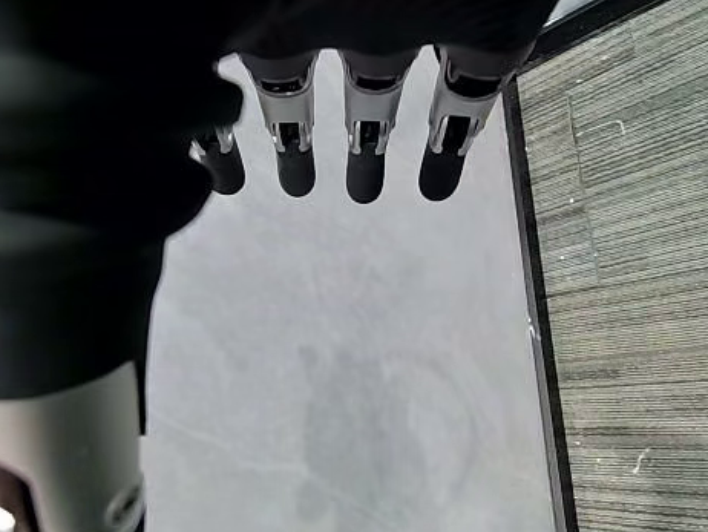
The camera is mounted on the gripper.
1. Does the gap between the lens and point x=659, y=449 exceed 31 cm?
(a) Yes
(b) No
(a)
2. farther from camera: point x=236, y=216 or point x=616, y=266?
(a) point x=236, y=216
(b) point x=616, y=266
(b)
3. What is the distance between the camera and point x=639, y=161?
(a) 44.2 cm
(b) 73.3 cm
(b)
